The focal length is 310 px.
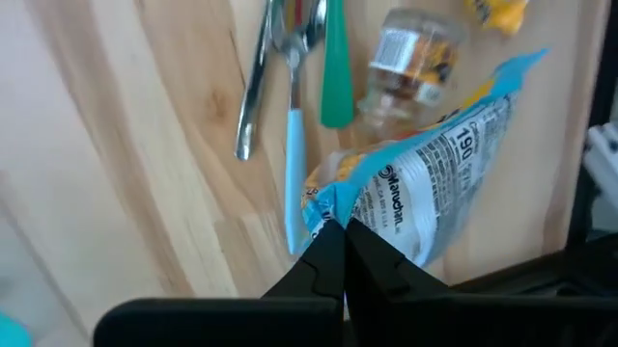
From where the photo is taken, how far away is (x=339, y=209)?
96mm

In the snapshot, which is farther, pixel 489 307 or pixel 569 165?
pixel 569 165

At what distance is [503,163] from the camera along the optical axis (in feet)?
0.731

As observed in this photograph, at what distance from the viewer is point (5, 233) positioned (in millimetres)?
167

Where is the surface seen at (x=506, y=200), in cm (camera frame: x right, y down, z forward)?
(14.8, 1.8, 23.6)

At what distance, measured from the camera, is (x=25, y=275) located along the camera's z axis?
17.8cm

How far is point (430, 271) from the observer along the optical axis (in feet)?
0.804

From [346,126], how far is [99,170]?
0.137m

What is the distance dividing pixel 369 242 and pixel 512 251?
0.236 meters

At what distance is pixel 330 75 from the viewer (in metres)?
0.166

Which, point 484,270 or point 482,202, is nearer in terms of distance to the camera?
point 482,202

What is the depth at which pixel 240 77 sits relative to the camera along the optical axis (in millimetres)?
164

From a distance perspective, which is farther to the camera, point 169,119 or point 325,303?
point 169,119

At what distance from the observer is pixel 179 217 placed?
18.5 centimetres

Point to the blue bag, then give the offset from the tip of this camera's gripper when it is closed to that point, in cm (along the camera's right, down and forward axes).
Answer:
[439,194], offset (4.2, -1.2, 1.7)

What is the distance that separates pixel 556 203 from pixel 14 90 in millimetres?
358

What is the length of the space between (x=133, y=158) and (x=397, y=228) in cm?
14.0

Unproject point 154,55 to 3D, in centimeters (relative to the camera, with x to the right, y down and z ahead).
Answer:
(-7.7, -5.9, 15.2)
